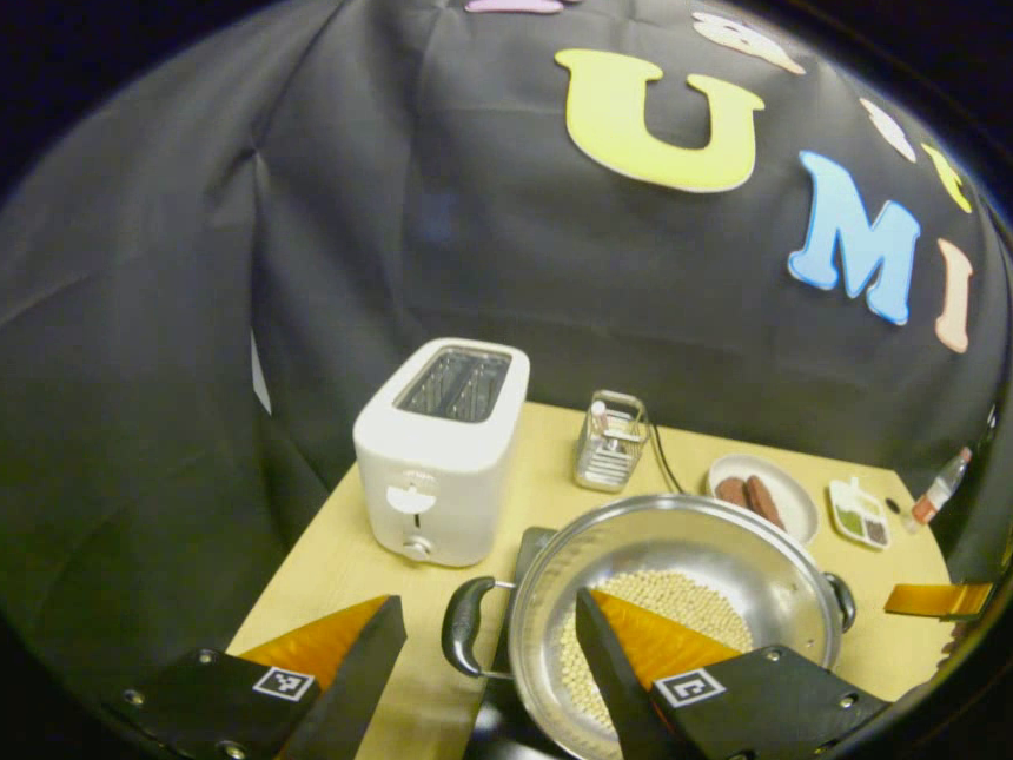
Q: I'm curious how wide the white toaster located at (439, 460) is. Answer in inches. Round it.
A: I'd estimate 5 in.
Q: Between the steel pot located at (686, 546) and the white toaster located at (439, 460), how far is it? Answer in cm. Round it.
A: roughly 24 cm
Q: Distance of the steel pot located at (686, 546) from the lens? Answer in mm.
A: 297 mm.
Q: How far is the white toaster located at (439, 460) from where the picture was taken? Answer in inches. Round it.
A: Roughly 11 in.
